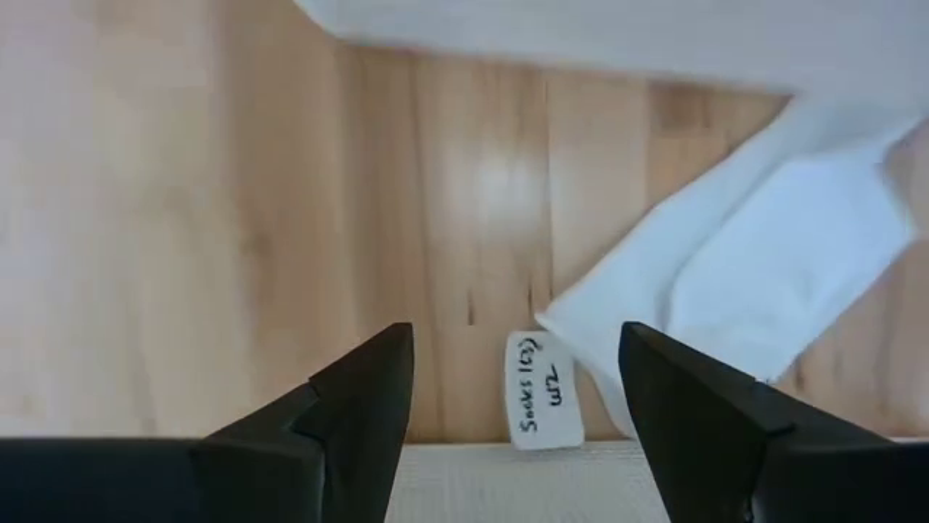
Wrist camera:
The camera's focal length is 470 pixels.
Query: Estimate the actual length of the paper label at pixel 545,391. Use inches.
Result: 1.9
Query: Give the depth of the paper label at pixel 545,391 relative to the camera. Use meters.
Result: 0.199
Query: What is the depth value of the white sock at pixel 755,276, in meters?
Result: 0.213
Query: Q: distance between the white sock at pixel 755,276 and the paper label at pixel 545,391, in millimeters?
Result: 110
